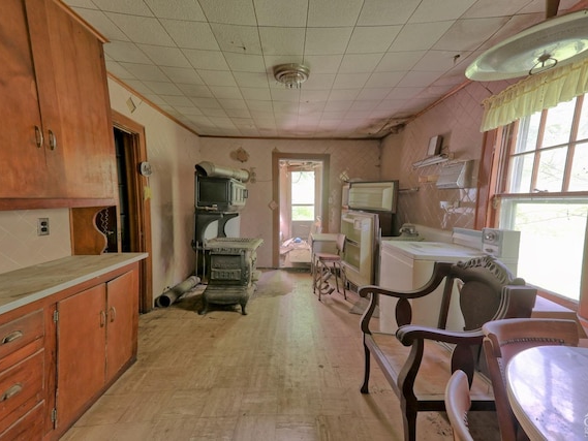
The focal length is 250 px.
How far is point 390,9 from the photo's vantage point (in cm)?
146

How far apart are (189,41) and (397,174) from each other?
10.5 feet

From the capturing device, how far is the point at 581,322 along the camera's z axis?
1.36m

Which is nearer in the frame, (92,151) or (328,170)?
(92,151)

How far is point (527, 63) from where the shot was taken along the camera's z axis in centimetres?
104

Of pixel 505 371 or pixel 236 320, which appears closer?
pixel 505 371

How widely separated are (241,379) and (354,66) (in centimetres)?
264

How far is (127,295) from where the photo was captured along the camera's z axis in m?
1.80

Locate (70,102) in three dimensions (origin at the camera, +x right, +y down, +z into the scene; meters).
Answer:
(-1.37, -0.73, 1.51)

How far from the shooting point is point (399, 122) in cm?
356

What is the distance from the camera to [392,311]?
2.26 meters

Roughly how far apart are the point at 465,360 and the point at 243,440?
1.22 meters

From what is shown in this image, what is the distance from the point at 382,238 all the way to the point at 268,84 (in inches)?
87.4

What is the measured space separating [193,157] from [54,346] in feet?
11.3

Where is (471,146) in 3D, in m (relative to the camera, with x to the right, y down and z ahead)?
(1.65, -0.69, 2.31)

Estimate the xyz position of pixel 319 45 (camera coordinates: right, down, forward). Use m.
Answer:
(0.19, -1.27, 1.81)

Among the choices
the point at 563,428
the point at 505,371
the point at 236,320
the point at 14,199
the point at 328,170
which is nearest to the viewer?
the point at 563,428

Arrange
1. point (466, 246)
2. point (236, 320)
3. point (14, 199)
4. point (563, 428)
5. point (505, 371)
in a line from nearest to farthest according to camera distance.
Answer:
point (563, 428)
point (505, 371)
point (14, 199)
point (466, 246)
point (236, 320)

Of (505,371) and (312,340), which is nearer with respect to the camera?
(505,371)

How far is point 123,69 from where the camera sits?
85.4 inches

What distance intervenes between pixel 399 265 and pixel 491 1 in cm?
183

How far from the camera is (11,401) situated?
104 cm

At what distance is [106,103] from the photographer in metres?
1.82
